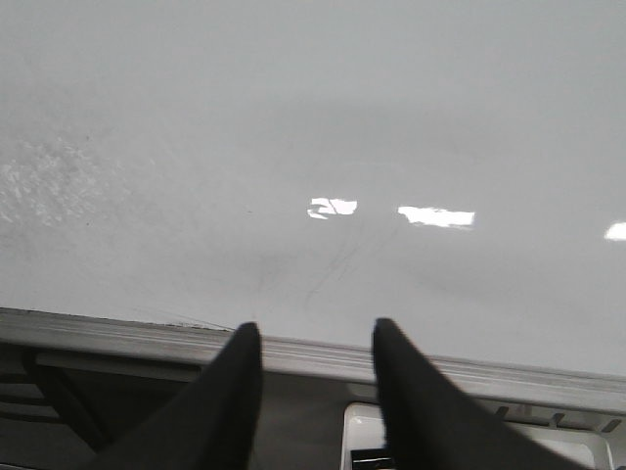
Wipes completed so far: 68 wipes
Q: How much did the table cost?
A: Can't tell from a photo.
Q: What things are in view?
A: A pale, shiny surface with a metallic edge, two blurry dark gripper fingers, and a white tray-like object with something black in it below.
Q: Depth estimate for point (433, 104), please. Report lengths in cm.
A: About 24.1 cm
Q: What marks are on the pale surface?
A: It has faint scratches and scuffs, with a rough, speckled patch at the left.
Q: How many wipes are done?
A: 68 wipes have been completed so far.
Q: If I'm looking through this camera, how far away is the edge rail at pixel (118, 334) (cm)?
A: About 27.6 cm
